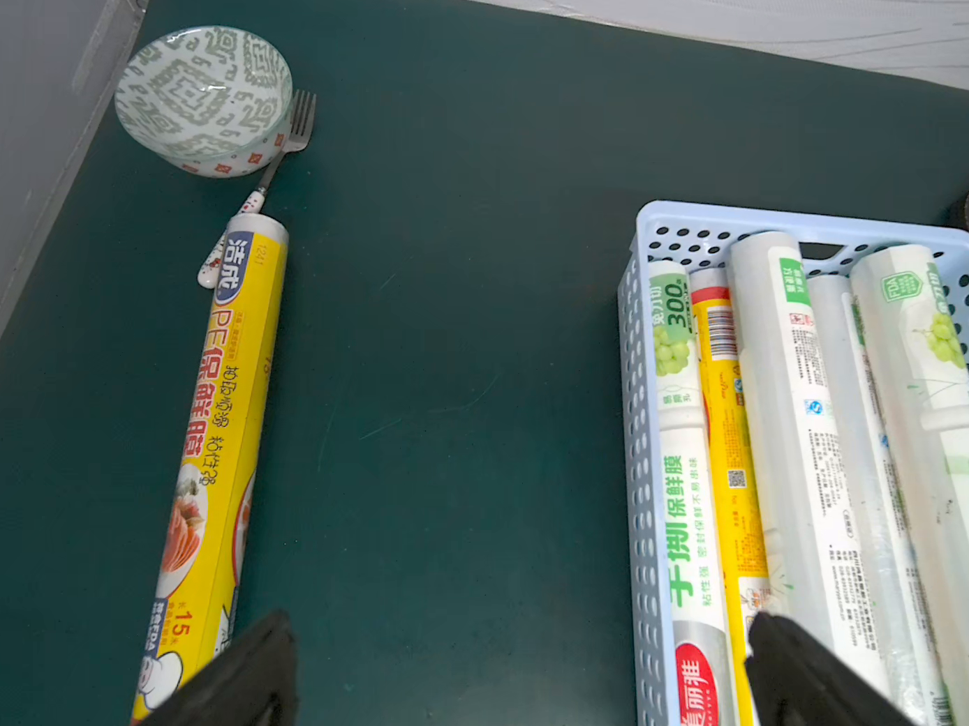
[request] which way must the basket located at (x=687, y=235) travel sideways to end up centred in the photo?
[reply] left
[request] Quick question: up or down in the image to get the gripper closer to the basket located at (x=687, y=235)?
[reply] up
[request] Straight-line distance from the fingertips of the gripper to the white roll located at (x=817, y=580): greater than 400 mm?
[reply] nope
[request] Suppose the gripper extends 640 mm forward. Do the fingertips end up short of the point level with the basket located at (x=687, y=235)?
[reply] nope
